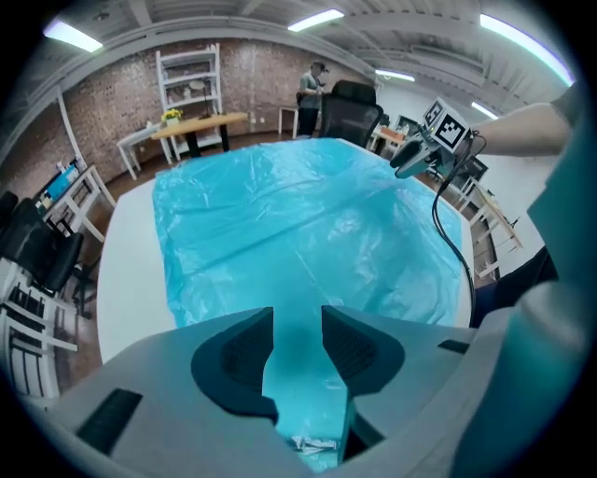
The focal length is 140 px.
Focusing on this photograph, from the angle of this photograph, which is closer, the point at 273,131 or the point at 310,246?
the point at 310,246

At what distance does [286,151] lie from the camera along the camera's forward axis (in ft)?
1.174

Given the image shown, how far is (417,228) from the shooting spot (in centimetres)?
22.2

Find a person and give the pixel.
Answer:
[312, 89]

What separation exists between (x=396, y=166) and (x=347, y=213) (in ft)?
0.776

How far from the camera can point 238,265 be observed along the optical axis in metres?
0.147

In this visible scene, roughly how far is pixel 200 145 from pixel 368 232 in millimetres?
3335

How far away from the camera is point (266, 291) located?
5.28 inches

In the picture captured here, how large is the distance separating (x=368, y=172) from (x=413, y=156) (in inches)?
4.82

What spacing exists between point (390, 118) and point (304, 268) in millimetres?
6421

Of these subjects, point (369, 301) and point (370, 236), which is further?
point (370, 236)

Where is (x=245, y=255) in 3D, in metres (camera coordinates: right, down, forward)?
(-0.058, 0.023, 0.157)

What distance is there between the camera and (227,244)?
163 mm

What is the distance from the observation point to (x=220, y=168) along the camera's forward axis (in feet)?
0.896

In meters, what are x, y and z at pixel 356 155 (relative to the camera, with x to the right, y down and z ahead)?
(0.205, -0.269, 0.415)

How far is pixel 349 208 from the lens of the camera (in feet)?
0.746

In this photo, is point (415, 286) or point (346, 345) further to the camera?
point (415, 286)

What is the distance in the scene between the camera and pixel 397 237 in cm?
19.9
